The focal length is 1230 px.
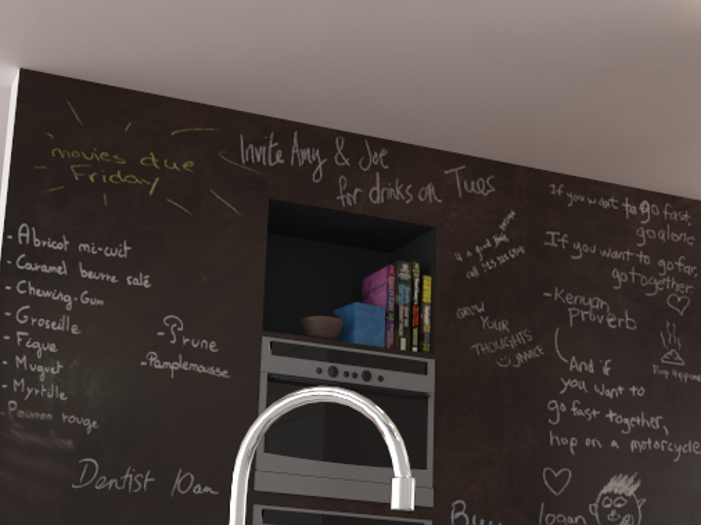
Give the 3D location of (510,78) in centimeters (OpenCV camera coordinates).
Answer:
(45, -52, 360)

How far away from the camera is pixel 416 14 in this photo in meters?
3.24

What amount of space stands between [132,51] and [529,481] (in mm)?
1818

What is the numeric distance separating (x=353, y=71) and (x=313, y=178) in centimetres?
45

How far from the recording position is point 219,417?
3.56 m

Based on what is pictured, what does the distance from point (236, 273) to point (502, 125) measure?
96 centimetres

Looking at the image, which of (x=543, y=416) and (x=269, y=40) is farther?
(x=543, y=416)

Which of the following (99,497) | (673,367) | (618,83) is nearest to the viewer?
(99,497)

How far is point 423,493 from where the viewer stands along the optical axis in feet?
12.4

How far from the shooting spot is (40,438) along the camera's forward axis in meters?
3.32

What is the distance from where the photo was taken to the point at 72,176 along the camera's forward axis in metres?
3.55

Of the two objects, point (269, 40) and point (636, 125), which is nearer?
point (269, 40)

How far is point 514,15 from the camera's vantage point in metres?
3.25

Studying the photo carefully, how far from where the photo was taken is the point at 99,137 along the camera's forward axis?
3.62 metres

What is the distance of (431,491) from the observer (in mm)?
3783

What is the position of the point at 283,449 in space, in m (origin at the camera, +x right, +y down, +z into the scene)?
(-0.20, 0.55, 3.61)

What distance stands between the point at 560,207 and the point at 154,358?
1.54m

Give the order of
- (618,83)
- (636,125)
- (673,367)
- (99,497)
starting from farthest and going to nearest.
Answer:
(673,367)
(636,125)
(618,83)
(99,497)

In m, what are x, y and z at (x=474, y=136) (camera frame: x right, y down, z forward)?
(0.39, -0.40, 4.01)

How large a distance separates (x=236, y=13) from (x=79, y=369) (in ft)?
3.52

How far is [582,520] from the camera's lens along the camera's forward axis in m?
4.00

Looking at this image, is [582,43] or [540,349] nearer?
[582,43]

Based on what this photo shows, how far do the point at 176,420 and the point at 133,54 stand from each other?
3.45ft
